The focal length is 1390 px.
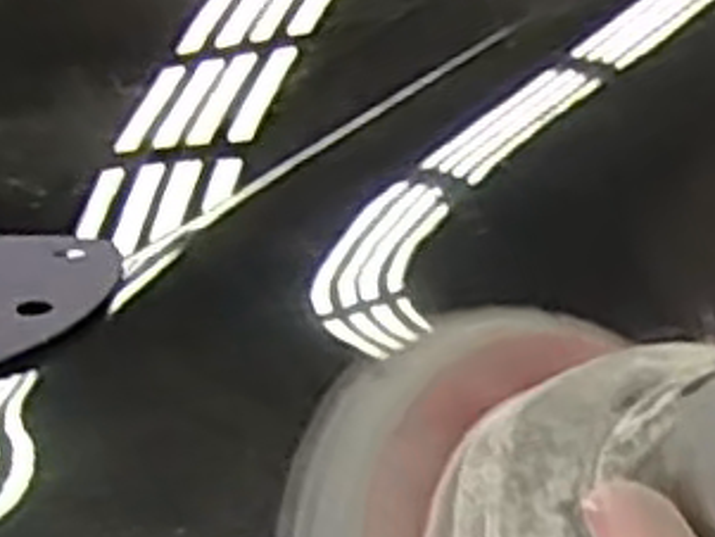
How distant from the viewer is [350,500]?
0.892ft

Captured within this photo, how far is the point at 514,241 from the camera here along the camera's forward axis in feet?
2.809

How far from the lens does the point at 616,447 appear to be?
0.248 m

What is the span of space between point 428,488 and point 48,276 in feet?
0.513

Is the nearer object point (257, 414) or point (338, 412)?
point (338, 412)

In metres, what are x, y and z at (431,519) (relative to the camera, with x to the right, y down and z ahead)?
(0.015, 0.050, 0.273)

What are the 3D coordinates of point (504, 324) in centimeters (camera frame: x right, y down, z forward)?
(3.3, 1.3, 31.7)

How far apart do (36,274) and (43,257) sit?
0.017 metres

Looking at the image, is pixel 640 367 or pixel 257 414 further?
pixel 257 414

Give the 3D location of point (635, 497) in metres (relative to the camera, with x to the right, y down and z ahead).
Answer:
(0.044, 0.037, 0.223)

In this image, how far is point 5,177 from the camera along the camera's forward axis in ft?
1.639

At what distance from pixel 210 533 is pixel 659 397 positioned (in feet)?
0.319

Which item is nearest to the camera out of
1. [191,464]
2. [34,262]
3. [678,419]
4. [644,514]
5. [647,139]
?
[644,514]

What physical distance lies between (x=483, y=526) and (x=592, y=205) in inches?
24.69

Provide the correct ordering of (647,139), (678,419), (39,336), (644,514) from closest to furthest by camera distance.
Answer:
(644,514)
(678,419)
(39,336)
(647,139)

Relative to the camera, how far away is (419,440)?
280 mm

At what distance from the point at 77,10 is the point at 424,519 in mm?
431

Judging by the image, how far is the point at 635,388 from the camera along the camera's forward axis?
0.864 ft

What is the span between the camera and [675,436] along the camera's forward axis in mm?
239

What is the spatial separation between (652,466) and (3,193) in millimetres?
315

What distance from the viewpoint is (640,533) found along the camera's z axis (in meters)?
0.220

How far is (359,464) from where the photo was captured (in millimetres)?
277

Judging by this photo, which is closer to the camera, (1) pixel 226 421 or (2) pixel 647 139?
(1) pixel 226 421
